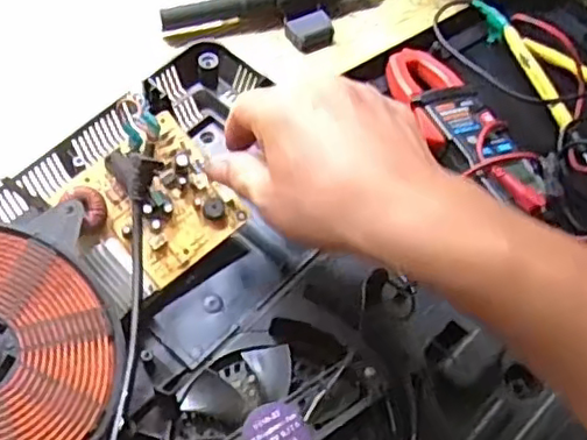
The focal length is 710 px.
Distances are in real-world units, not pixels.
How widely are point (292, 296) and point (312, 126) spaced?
13.6 centimetres

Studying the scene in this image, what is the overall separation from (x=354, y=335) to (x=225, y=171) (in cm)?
12.4

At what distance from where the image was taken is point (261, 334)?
435 millimetres

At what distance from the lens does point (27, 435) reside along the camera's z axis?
1.079 feet

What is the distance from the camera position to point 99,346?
370 mm

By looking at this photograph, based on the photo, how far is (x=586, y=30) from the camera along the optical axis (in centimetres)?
64.1

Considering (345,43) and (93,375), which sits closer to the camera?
(93,375)

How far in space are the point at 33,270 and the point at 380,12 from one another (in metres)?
0.39

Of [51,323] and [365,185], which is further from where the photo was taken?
[51,323]

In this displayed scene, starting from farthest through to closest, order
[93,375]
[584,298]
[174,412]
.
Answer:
1. [174,412]
2. [93,375]
3. [584,298]

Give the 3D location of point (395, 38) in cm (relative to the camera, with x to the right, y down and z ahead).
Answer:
(7.9, -14.4, 59.7)

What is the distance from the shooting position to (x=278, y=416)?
386 mm

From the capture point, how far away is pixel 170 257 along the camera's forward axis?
1.456ft

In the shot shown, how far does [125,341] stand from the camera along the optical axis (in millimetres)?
378

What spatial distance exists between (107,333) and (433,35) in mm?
370

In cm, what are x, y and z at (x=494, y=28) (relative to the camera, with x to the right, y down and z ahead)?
(16.0, -15.4, 61.7)

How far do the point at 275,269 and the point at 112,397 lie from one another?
147 millimetres

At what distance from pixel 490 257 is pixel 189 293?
0.707 feet

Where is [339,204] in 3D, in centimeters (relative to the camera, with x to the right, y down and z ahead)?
(2.0, -0.7, 33.4)

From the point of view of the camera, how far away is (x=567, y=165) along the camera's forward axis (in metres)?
0.56

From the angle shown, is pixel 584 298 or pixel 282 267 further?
pixel 282 267

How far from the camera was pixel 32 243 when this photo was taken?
0.38 m

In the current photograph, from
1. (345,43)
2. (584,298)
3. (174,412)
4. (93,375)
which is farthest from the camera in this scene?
(345,43)
